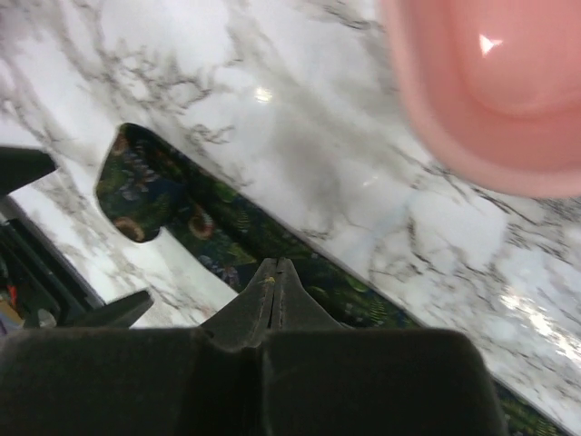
is the point at (422, 223) closer than 7 cm to the camera
no
What depth would a depth sensor at the camera report for the point at (4, 247) (centimeters)?
35.7
how far away is the point at (499, 95) from the camera in this shot
Measure in centimeters.
13.5
What's farther from the viewpoint: the point at (348, 19) or the point at (172, 313)?
point at (172, 313)
Measure the straight-line distance from the point at (260, 142) to the point at (348, 19). Measure in centimeters.
7.3
